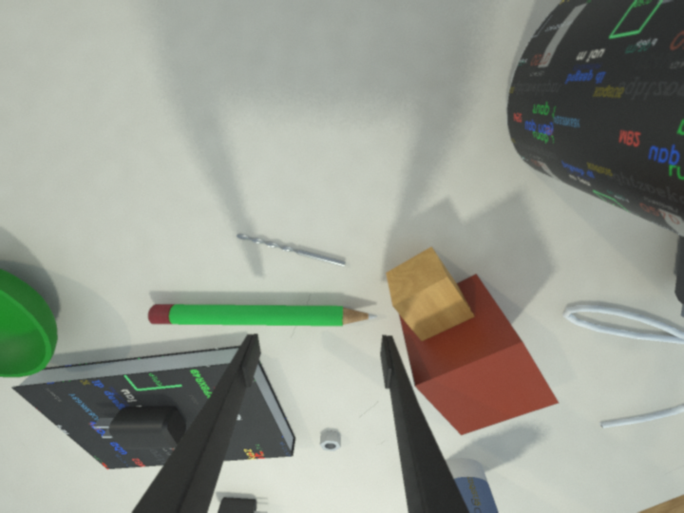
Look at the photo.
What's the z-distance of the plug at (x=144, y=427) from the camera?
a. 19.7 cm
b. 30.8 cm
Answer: a
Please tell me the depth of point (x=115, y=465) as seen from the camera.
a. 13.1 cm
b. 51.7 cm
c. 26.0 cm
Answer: c
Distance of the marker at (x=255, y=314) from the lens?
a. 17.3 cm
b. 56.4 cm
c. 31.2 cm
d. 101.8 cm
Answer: a
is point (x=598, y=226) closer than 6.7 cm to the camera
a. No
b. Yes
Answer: a
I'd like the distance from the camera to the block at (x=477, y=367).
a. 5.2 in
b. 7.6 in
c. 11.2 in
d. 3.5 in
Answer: a
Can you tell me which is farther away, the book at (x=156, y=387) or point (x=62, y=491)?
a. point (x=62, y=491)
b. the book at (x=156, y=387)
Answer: a
